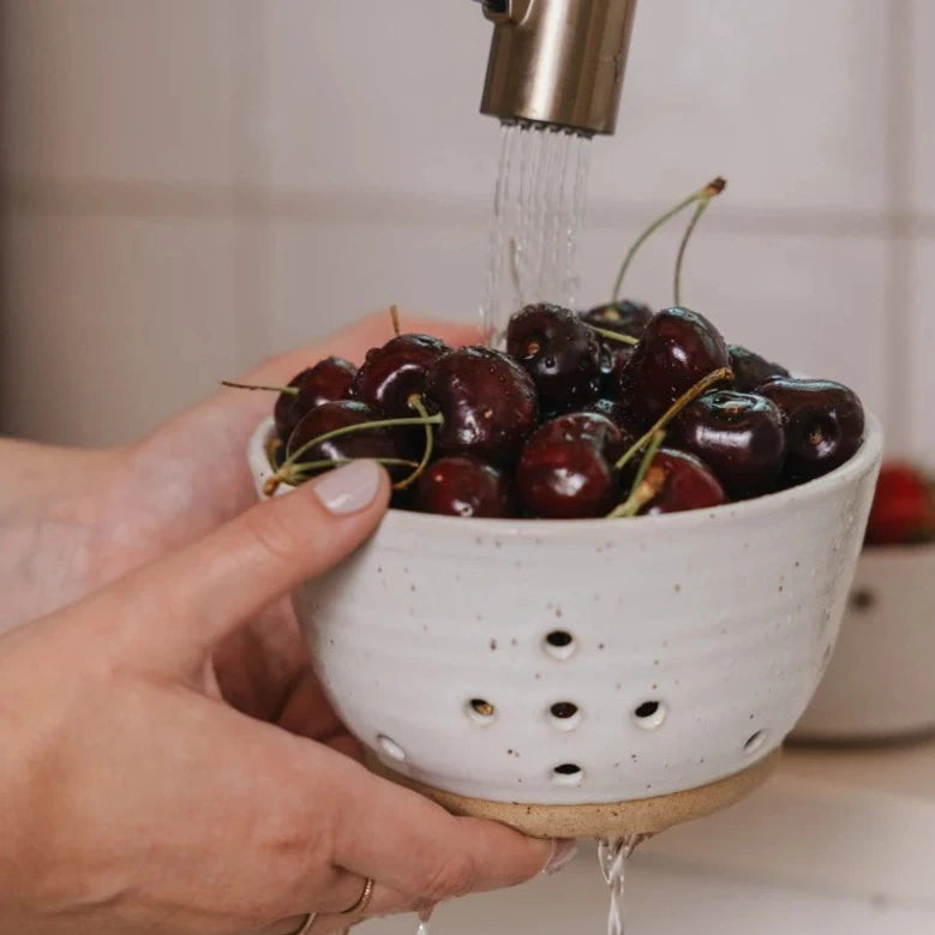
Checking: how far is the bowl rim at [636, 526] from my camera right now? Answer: Around 47 centimetres.
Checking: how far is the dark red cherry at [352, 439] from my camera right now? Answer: Around 50 centimetres.
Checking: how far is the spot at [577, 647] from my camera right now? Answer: Around 48 centimetres.
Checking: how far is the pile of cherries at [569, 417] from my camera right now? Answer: Around 49 centimetres.
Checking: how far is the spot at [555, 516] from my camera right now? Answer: Around 48 centimetres.
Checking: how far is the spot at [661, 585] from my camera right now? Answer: Around 48 centimetres.
